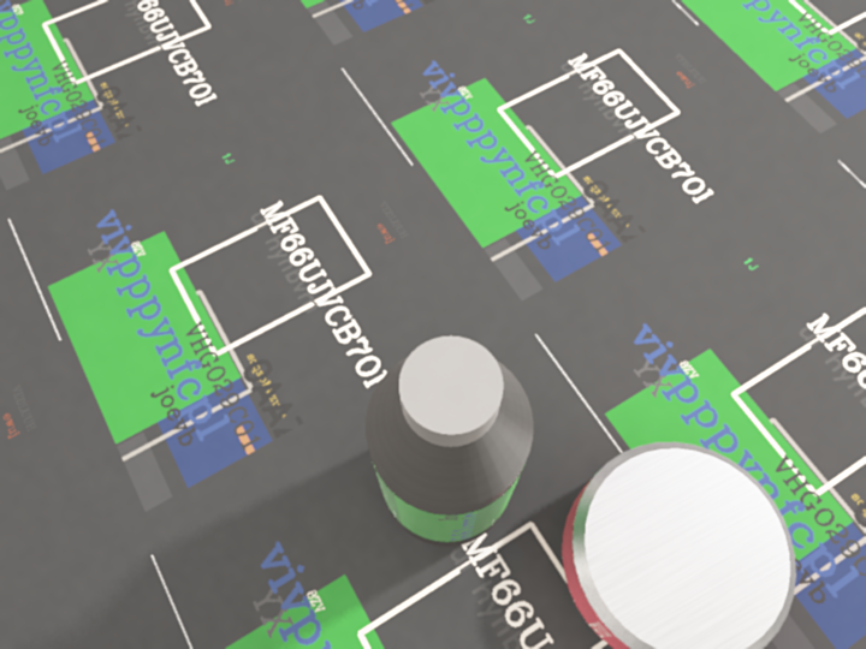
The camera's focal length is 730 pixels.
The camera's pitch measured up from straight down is 25 degrees.
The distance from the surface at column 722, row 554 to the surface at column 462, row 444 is 130 millimeters.
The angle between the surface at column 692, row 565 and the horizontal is 0 degrees.
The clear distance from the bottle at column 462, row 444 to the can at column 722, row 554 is 26 millimeters.
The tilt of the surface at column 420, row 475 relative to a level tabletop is 59 degrees.
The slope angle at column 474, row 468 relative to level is 59 degrees.
